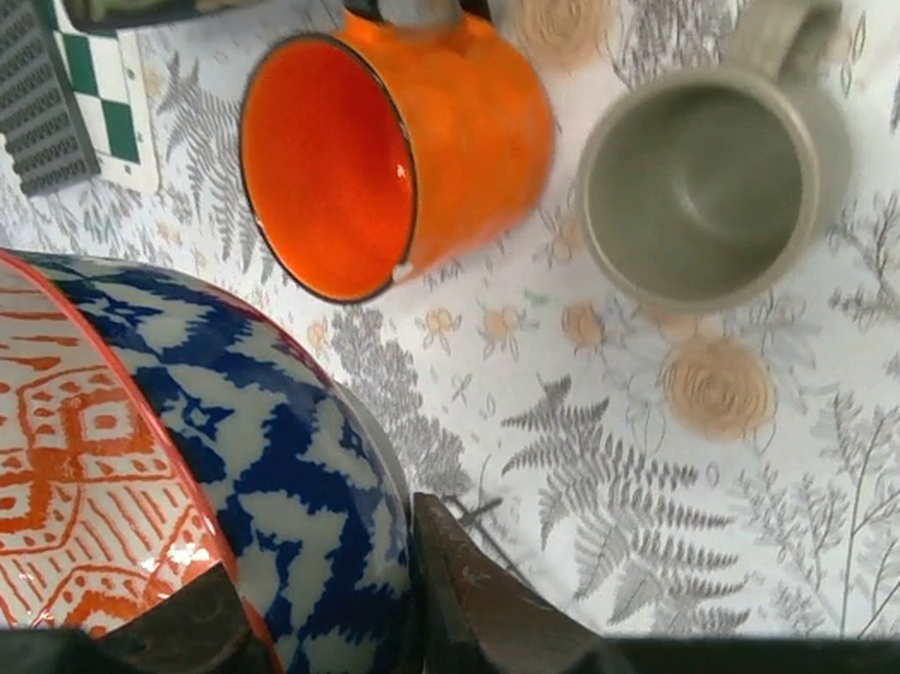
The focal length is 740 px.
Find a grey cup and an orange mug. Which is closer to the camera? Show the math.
Grey cup: pixel (719, 156), depth ≈ 23.2 cm
Orange mug: pixel (366, 192), depth ≈ 30.8 cm
Compare the depths: 23.2 < 30.8
Closer: grey cup
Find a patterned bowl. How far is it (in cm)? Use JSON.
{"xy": [239, 474], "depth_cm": 8.1}
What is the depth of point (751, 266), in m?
0.214
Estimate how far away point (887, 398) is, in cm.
23.4
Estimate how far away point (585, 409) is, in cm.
31.7
